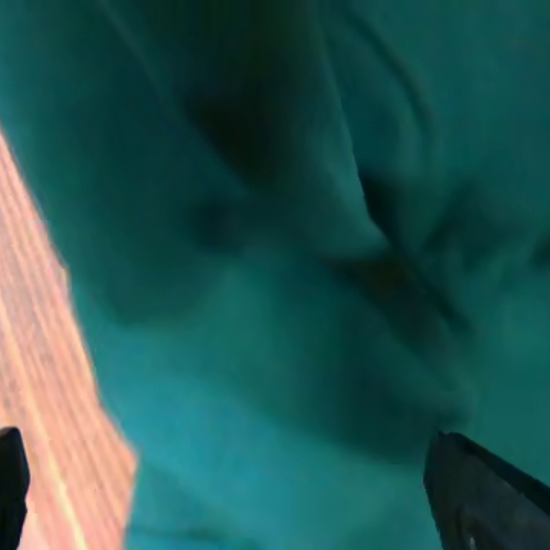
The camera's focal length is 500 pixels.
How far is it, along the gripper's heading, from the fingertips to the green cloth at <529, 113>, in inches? approx. 3.6 in
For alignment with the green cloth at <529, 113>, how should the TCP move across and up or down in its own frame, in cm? 9.2 cm right, 5.3 cm up
